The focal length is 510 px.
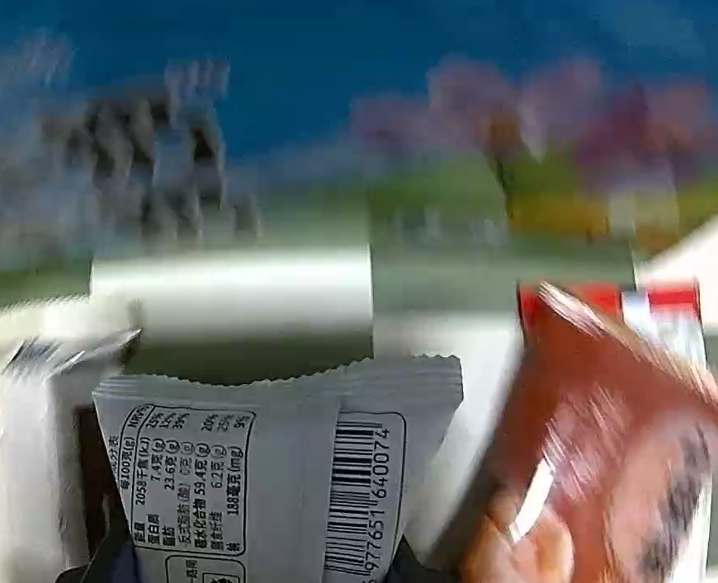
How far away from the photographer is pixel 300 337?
0.14 meters

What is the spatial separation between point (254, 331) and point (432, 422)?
2.60 inches

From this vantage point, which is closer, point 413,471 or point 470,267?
point 413,471

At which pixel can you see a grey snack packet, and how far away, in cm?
(274, 495), 8.7 cm

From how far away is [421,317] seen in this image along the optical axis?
14.1 centimetres

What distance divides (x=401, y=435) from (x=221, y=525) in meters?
0.04

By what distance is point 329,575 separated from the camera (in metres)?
0.09

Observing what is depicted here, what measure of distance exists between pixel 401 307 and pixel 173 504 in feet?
0.27

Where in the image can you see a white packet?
[2,478]

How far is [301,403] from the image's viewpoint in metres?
0.09

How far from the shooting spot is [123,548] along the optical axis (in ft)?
0.27

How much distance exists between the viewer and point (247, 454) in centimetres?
8.7

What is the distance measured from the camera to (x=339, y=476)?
88 millimetres

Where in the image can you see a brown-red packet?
[621,478]

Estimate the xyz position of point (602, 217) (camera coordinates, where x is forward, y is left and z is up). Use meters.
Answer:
(0.123, -0.064, 0.022)

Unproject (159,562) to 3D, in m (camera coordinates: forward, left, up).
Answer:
(0.087, 0.039, -0.055)

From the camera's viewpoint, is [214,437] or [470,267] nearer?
[214,437]

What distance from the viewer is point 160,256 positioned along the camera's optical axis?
142 millimetres
